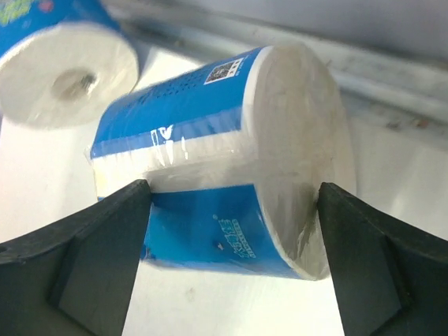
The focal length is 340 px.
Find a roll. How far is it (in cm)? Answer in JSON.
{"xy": [230, 134], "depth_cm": 11.9}
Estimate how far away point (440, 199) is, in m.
0.182
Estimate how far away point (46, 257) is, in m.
0.070
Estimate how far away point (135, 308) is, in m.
0.321
